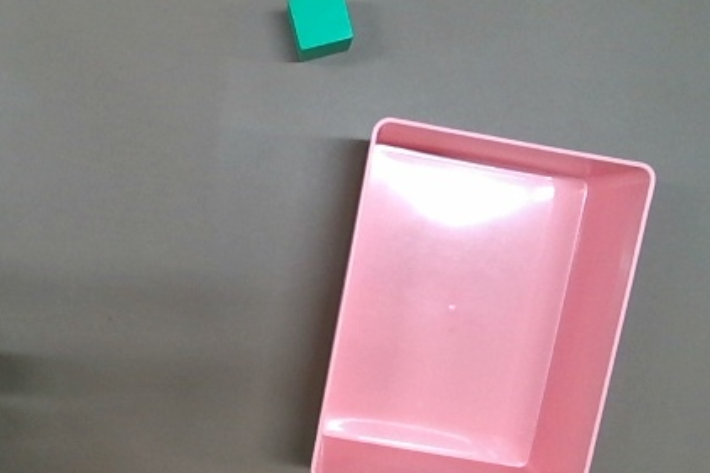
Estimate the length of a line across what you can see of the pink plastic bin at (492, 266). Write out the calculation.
Actual size ≈ 25.0 cm
Edge pixels: (342, 298), (615, 348)
Apparent size = sqrt((615 - 342)^2 + (348 - 298)^2) = 278 px
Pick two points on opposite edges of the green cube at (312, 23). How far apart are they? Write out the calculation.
Actual size ≈ 4.9 cm
Edge pixels: (293, 28), (347, 15)
Apparent size = sqrt((347 - 293)^2 + (28 - 15)^2) = 56 px
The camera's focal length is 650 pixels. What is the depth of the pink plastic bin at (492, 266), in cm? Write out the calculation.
Depth = focal length * actual size / apparent size = 650 * 25.0 / 278 = 58.5 cm
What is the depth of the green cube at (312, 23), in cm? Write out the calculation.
Depth = focal length * actual size / apparent size = 650 * 4.9 / 56 = 56.9 cm
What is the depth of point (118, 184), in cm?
63.6
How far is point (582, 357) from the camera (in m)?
0.60
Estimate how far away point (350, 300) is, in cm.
64.7
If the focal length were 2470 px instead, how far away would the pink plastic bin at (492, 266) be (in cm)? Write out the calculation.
Depth = focal length * actual size / apparent size = 2470 * 25.0 / 278 = 222.1 cm
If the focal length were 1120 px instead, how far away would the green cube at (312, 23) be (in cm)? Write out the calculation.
Depth = focal length * actual size / apparent size = 1120 * 4.9 / 56 = 98.0 cm
